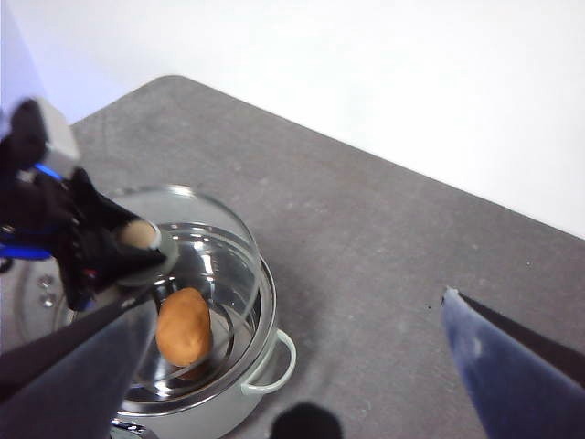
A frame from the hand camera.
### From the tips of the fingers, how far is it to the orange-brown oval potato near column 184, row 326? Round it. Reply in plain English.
The orange-brown oval potato near column 184, row 326 lies roughly 38 centimetres from the fingertips.

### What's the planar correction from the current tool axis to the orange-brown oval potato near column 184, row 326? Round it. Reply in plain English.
The alignment correction needed for the orange-brown oval potato near column 184, row 326 in the tool frame is 13 centimetres to the left and 21 centimetres down.

